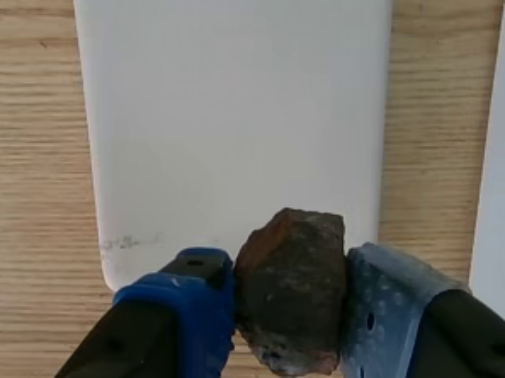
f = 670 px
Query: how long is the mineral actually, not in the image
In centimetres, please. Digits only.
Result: 3.3
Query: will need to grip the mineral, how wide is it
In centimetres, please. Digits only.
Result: 2.1
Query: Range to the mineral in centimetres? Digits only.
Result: 12.3
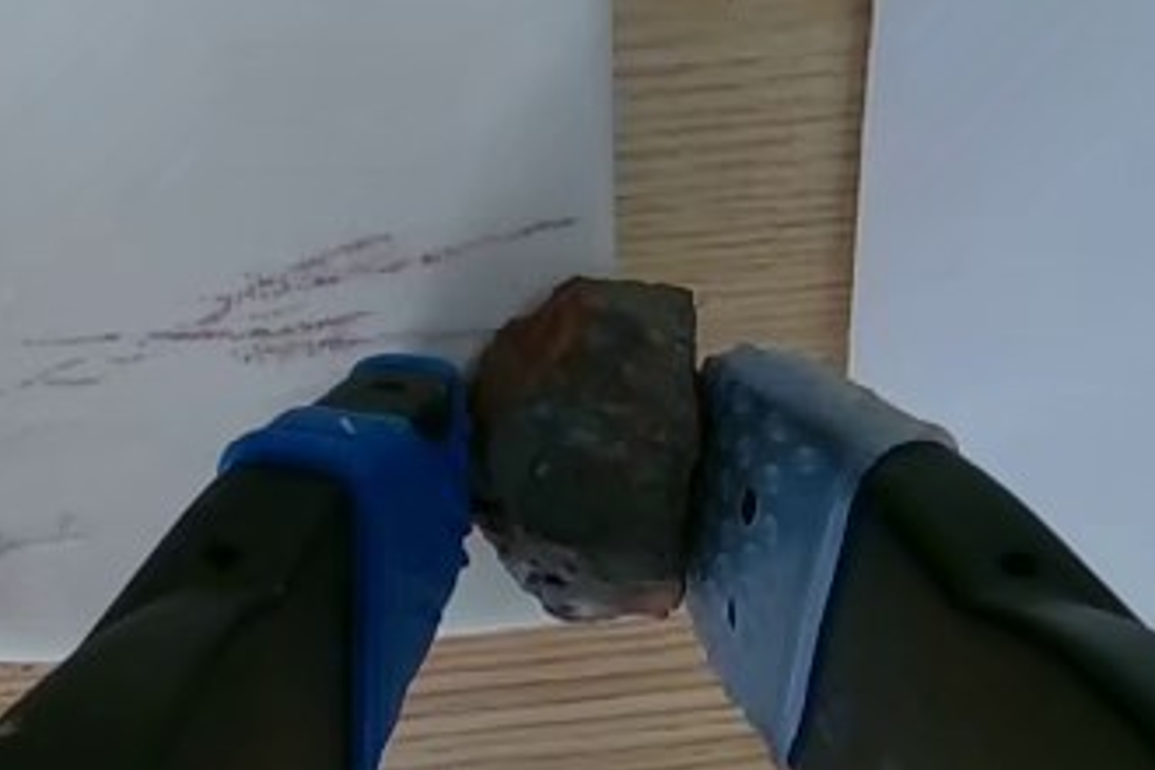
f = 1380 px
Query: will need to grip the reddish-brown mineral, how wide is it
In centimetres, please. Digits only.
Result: 2.1
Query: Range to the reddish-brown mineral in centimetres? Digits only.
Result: 12.3
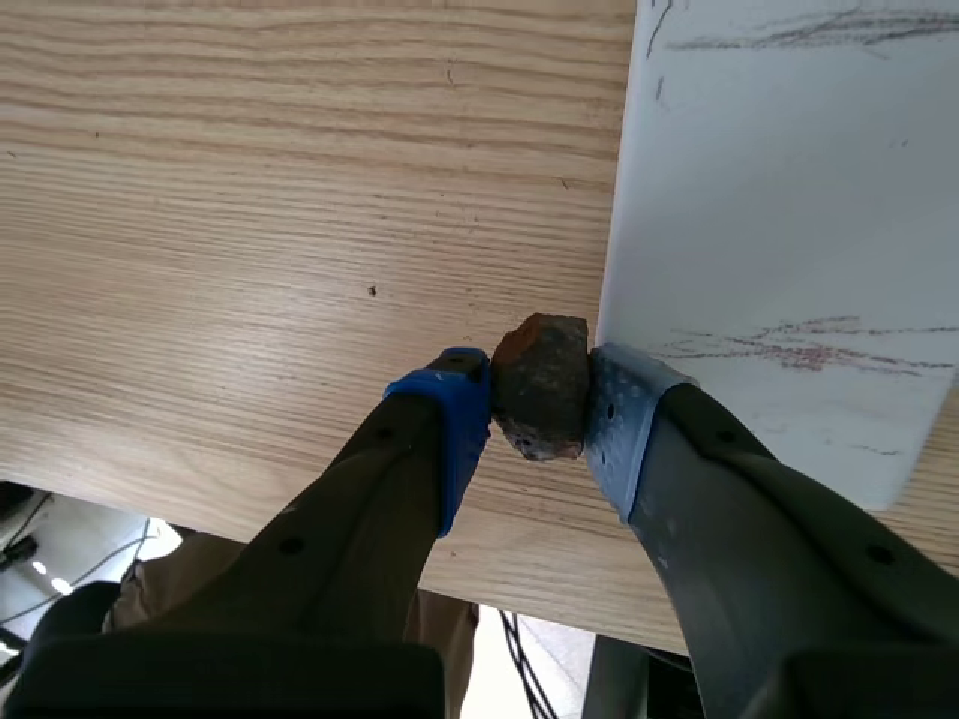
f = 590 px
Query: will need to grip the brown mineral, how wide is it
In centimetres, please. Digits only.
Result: 2.1
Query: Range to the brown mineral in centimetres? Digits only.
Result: 12.4
